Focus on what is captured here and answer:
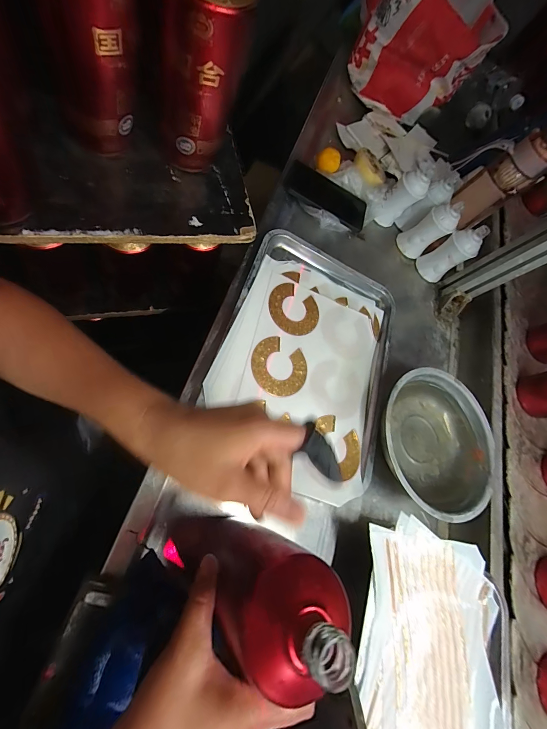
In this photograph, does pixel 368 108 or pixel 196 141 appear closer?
pixel 196 141

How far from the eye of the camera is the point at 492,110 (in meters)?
0.897

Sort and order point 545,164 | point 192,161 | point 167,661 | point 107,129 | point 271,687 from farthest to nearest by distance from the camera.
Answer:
point 545,164 > point 192,161 > point 107,129 > point 167,661 > point 271,687

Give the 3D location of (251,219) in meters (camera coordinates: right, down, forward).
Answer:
(-0.030, -0.189, 0.390)

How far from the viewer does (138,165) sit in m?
0.349

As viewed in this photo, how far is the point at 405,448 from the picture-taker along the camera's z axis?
501 millimetres

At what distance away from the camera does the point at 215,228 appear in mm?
367

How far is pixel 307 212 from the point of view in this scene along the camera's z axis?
1.817 feet

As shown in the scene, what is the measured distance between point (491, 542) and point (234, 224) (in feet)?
1.843

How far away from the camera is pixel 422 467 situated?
1.651 feet

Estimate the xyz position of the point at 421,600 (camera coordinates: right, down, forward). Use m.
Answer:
(0.170, 0.273, 0.407)

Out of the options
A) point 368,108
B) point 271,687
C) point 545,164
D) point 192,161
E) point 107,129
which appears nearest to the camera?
point 271,687

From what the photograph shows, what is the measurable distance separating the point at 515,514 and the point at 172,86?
717mm

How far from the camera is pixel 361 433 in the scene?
0.467 m

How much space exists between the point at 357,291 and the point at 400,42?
0.570 metres

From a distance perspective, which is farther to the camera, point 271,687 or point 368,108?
point 368,108

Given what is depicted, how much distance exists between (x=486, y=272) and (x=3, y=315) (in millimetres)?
680

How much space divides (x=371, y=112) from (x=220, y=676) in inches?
36.75

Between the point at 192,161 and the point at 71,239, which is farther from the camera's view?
the point at 192,161

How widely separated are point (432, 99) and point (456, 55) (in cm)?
9.2

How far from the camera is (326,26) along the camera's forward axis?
2.904 feet

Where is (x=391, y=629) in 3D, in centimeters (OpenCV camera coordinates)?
(12.6, 28.4, 37.7)

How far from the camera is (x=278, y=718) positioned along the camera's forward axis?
225 millimetres
